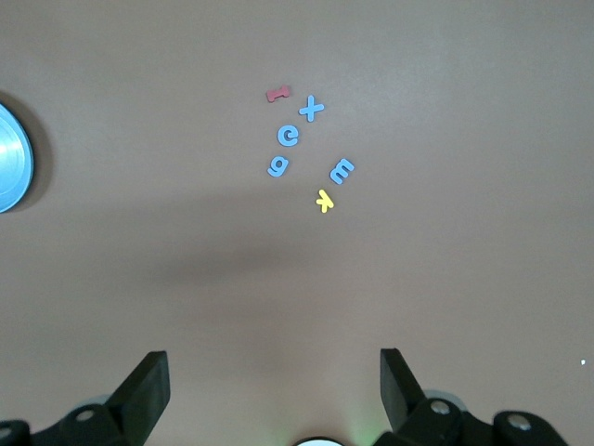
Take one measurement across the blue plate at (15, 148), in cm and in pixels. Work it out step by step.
Actual span ~ 13.2 cm
Edge pixels: (16, 119), (16, 203)
Apparent span = 203 - 119 = 84 px
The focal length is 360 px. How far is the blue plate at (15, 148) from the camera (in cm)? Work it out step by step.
Depth = focal length * actual span / apparent span = 360 * 13.2 / 84 = 56.6 cm
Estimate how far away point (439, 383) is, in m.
0.648
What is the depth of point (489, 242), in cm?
58.3
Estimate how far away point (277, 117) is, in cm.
55.3
